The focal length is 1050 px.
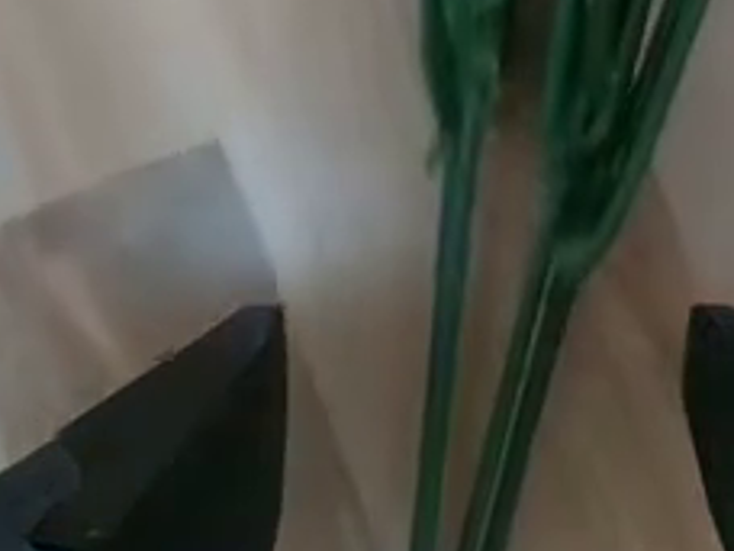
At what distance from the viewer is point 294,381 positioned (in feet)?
0.40

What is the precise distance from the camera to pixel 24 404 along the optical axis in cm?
12.5

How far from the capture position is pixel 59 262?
12.3cm

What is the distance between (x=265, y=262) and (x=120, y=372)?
21 mm

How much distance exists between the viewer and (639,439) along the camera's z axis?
0.383ft

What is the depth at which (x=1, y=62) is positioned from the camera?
4.83 inches

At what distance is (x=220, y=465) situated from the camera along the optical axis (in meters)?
0.08

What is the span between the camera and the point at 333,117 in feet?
0.39

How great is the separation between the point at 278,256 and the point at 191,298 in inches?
0.45

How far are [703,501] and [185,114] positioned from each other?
7.3cm

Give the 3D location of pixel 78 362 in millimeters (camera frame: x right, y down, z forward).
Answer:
(-34, 10, 124)

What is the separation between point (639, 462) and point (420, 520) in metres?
0.03

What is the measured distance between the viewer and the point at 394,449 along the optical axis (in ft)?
0.39

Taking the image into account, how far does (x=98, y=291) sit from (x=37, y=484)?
0.06m

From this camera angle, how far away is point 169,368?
0.297 feet

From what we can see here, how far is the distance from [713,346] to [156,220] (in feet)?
0.21

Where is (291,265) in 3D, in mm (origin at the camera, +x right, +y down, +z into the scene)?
(-9, -1, 120)

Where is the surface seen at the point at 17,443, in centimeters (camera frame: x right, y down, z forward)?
(-4.1, 1.9, 12.5)
